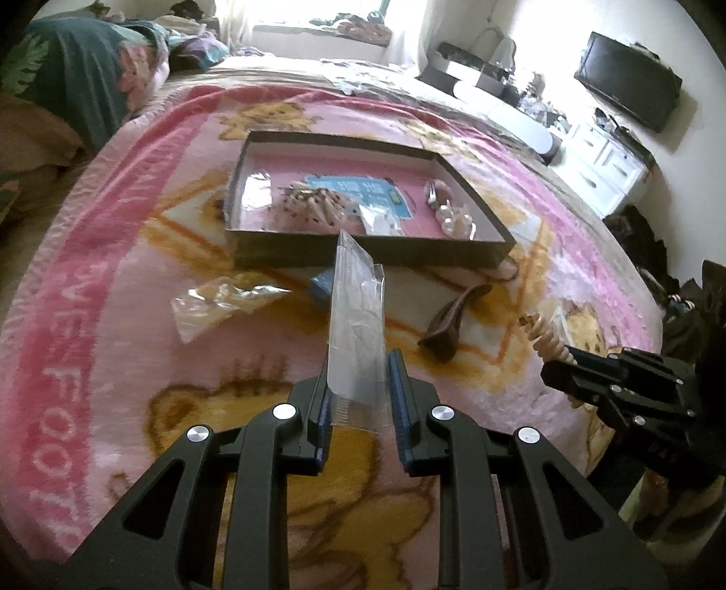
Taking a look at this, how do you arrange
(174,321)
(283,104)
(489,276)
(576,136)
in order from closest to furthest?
(174,321) < (489,276) < (283,104) < (576,136)

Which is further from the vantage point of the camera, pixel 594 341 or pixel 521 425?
pixel 594 341

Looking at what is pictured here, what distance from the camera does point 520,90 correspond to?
5.262 feet

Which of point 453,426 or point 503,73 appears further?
point 503,73

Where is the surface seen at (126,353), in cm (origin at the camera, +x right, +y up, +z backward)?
(-17.0, -4.3, -14.8)

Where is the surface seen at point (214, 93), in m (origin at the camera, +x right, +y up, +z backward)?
(-0.324, 0.437, -0.441)

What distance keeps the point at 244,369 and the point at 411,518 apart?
5.60 inches

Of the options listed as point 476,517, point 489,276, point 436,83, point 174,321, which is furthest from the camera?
point 436,83

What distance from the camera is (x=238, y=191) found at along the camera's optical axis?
0.262 metres

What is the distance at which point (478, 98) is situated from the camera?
1713 millimetres

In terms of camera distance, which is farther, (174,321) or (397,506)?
(174,321)

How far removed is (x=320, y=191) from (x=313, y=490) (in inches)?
9.04

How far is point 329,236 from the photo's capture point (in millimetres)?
216

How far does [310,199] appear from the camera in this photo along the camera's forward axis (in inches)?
9.22

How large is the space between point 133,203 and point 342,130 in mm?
387

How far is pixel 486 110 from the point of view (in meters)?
1.648

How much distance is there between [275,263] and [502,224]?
0.870 ft

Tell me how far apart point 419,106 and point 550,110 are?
156.8cm

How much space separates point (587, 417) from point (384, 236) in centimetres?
28.6

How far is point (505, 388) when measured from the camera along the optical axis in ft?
0.666

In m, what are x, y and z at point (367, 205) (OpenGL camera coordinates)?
(0.005, 0.103, -0.318)

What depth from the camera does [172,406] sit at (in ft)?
0.454

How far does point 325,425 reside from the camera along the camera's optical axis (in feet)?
0.262
